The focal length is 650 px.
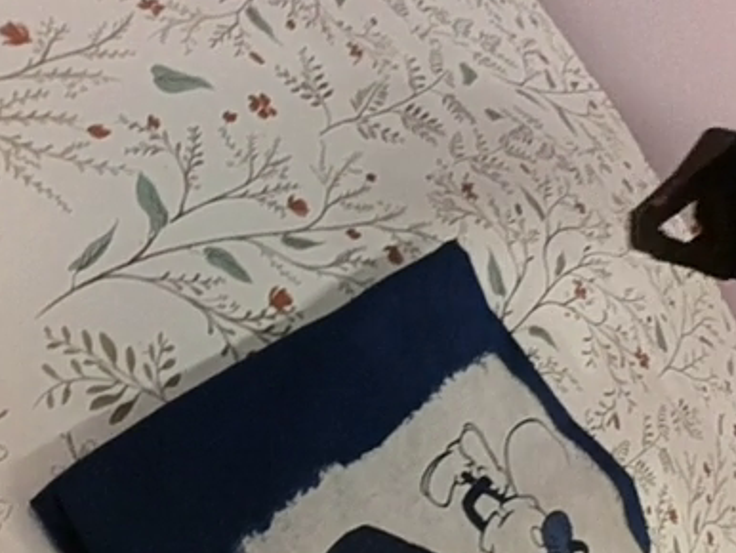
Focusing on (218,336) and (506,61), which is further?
(506,61)

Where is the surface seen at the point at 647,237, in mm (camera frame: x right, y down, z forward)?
(104, -16, 228)

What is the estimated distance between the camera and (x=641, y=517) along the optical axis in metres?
0.305

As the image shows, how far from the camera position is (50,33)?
25.8cm

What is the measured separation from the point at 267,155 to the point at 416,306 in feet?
0.329

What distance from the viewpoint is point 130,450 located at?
183 mm

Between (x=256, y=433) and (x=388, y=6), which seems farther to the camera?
(x=388, y=6)

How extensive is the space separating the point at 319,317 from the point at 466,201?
0.538ft

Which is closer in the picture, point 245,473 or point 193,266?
point 245,473

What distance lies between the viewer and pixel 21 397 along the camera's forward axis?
184 millimetres

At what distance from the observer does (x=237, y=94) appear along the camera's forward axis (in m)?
0.311

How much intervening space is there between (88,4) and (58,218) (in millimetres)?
129

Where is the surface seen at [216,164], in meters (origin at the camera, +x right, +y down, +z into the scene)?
(-0.067, -0.050, 0.281)

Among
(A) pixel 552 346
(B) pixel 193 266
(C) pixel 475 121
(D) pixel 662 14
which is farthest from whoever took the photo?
(D) pixel 662 14

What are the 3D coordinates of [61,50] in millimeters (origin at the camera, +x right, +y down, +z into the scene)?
(-135, -103, 257)

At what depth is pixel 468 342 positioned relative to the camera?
0.963 ft

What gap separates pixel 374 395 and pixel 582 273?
249 millimetres

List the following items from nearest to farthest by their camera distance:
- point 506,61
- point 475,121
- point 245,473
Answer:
point 245,473 < point 475,121 < point 506,61

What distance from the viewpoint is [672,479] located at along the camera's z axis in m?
0.394

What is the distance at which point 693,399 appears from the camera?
0.467m

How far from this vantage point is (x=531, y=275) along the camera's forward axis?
39.4cm

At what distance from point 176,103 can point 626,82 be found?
60.1cm

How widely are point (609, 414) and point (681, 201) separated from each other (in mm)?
190
